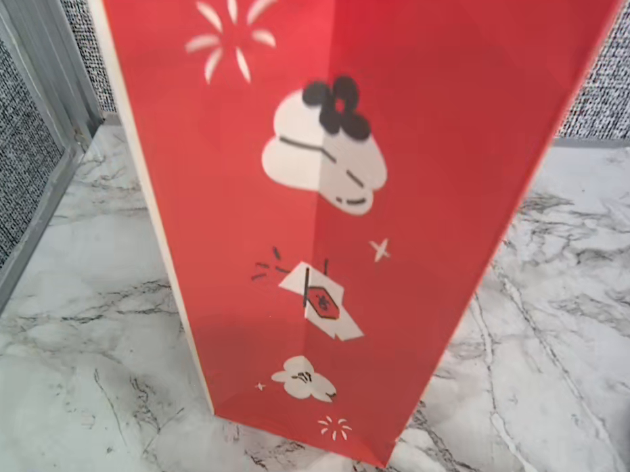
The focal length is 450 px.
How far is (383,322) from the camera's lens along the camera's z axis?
159 millimetres

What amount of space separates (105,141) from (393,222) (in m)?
0.348

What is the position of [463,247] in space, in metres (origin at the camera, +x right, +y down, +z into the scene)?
(0.037, 0.003, 0.120)

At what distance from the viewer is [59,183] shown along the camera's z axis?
1.187 feet

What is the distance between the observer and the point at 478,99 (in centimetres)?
9.4

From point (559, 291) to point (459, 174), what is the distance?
260mm

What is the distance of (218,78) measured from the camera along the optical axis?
10.2 centimetres

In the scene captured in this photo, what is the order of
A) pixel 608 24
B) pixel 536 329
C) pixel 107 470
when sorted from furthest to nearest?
1. pixel 536 329
2. pixel 107 470
3. pixel 608 24

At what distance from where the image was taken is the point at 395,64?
0.324ft

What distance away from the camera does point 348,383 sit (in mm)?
197

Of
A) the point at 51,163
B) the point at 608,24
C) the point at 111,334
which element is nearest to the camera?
the point at 608,24

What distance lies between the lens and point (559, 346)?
0.995ft

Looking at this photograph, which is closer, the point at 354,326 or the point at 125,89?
the point at 125,89

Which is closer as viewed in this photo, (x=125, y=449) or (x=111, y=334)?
(x=125, y=449)

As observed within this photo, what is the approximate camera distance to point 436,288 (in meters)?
0.135

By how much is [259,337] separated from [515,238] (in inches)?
9.33

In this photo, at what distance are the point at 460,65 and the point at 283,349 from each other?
5.30 inches

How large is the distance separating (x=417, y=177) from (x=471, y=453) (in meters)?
0.202

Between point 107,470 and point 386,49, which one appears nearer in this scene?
point 386,49

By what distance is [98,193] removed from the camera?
35.6 cm

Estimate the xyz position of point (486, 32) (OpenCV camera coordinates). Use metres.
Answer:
(0.030, -0.034, 0.086)

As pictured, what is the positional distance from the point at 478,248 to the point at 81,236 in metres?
0.305

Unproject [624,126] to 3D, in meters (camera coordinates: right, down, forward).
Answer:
(0.264, -0.089, 0.435)
